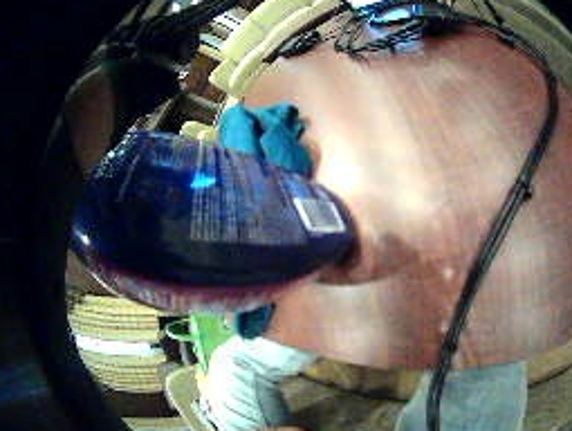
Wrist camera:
Measured from the camera, the farther of point 277,351 and point 211,274 is point 277,351.
Looking through the camera, point 373,88 is about 16.3 centimetres away.
Given point 245,322 and point 384,84, the farther one from the lens is point 245,322.
Ranking point 380,362 and point 286,84 by depth, the farther comes out as point 286,84.
